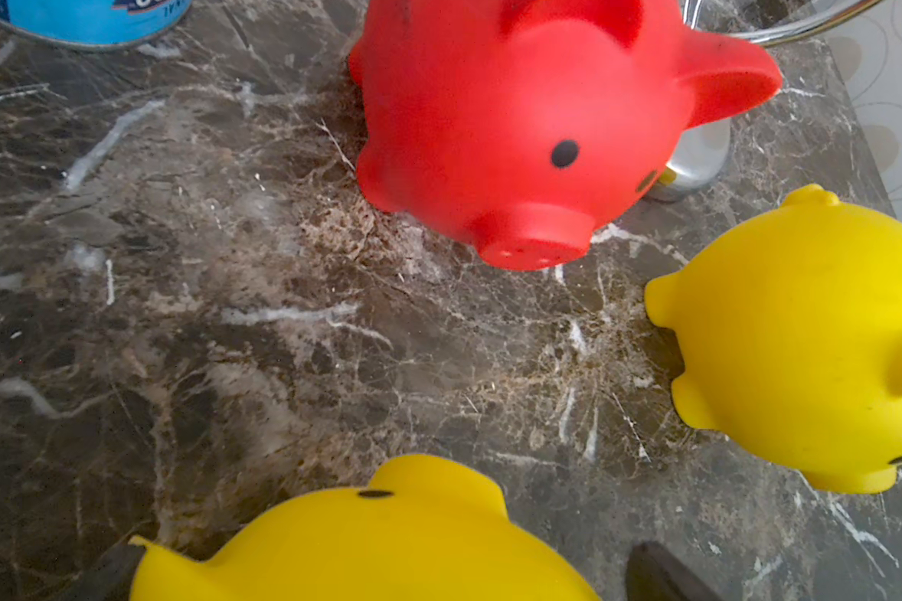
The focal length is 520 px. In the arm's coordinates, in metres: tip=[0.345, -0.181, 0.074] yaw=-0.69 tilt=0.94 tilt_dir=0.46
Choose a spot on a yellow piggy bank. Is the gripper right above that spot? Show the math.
Yellow piggy bank: pixel (841, 370)
Where the gripper would land: (383, 572)
Gap right in the image ≈ 0.195 m
Gap up in the image ≈ 0.053 m
Image right, in the arm's axes = (cos(yaw), sin(yaw)) = (cos(-0.69), sin(-0.69)) = (0.771, -0.637)
Image up, in the arm's axes = (-sin(yaw), cos(yaw)) = (0.637, 0.771)
Move = gap right × image right + gap up × image up = 0.195 × (0.771, -0.637) + 0.053 × (0.637, 0.771) = (0.184, -0.083) m
Target = tip + move = (0.345, -0.181) + (0.184, -0.083) = (0.529, -0.264) m
Distance to move = √(0.184² + (-0.083)²) = 0.202 m
Lined up (within 0.02 m)? 0.202 ≥ 0.02, so no
